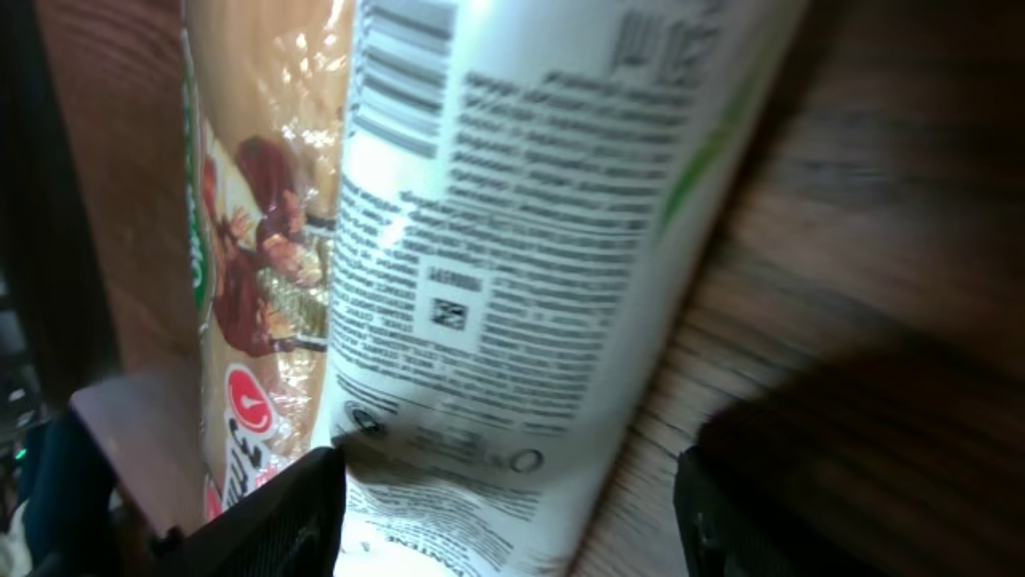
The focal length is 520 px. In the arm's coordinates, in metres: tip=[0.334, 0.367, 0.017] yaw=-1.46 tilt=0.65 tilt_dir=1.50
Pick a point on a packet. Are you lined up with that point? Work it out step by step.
Packet: at (550, 117)
Where the gripper would land if it went straight down: (506, 476)
Error right in the image ≈ 0.016 m
Error up in the image ≈ 0.063 m
Image right, in the arm's axes = (cos(yaw), sin(yaw)) = (cos(-1.46), sin(-1.46)) = (0.111, -0.994)
Image up, in the arm's axes = (-sin(yaw), cos(yaw)) = (0.994, 0.111)
Move = error right × image right + error up × image up = 0.016 × (0.111, -0.994) + 0.063 × (0.994, 0.111) = (0.064, -0.009) m
Goal = tip + move = (0.334, 0.367) + (0.064, -0.009) = (0.398, 0.358) m
Distance to move = √(0.064² + (-0.009)²) = 0.065 m
Lined up (within 0.02 m)? 0.065 ≥ 0.02, so no
